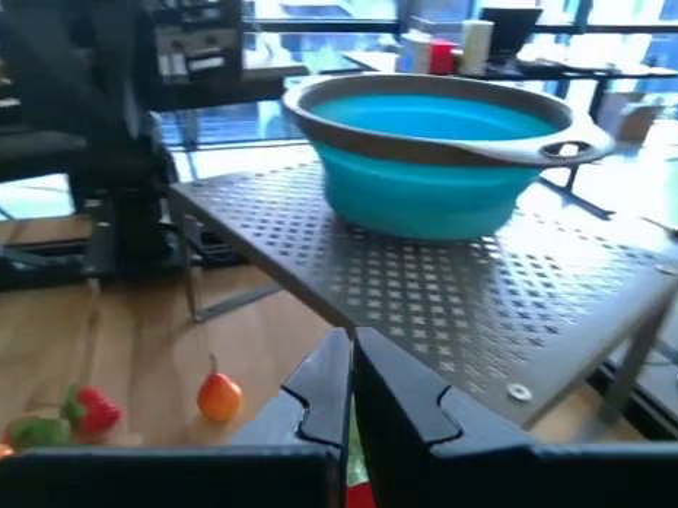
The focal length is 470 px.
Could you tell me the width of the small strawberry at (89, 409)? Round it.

Approximately 4 centimeters.

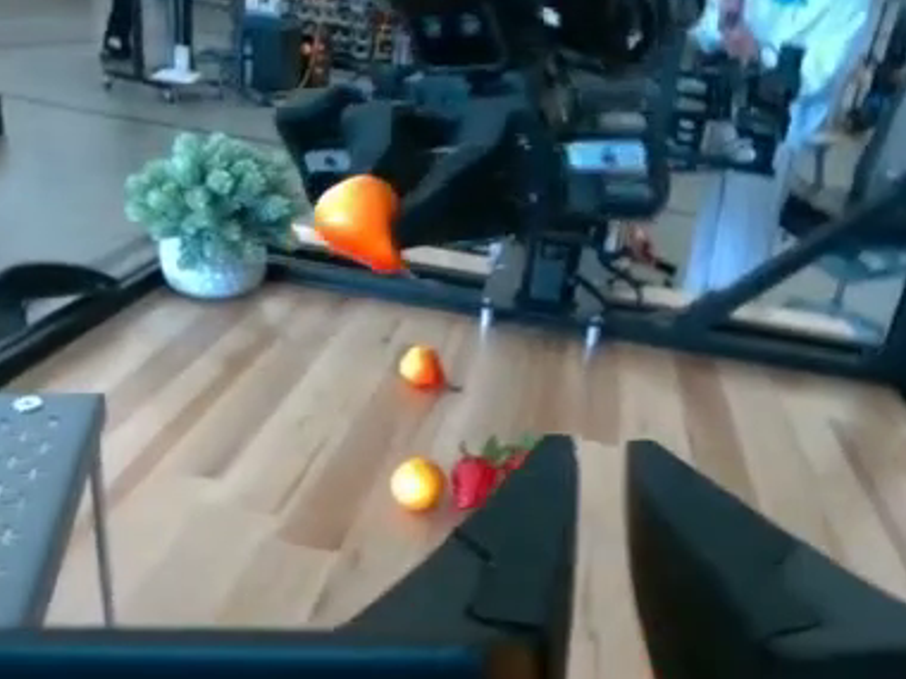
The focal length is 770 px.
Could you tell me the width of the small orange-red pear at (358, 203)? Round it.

Approximately 3 centimeters.

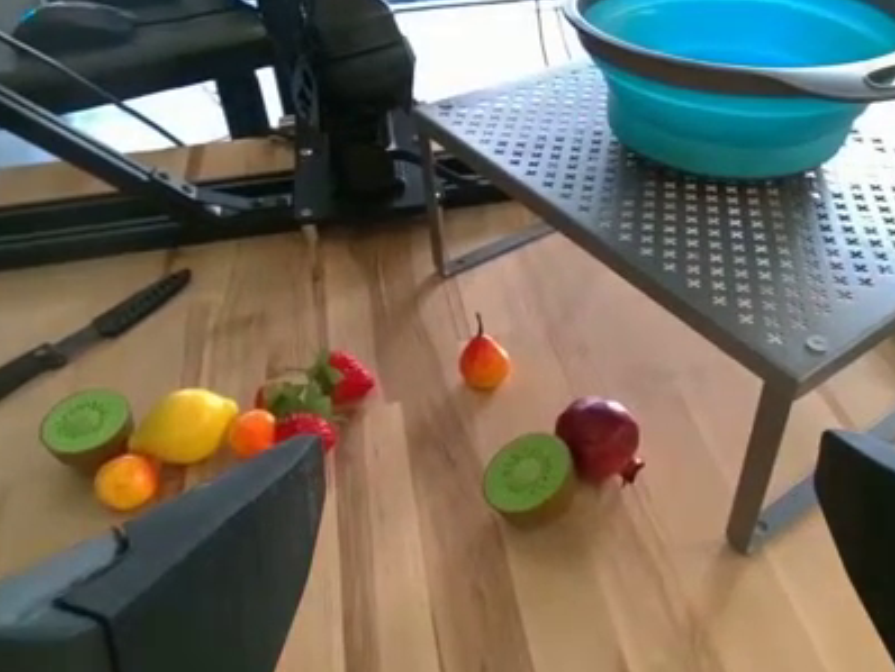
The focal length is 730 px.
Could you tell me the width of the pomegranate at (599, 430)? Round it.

Approximately 4 centimeters.

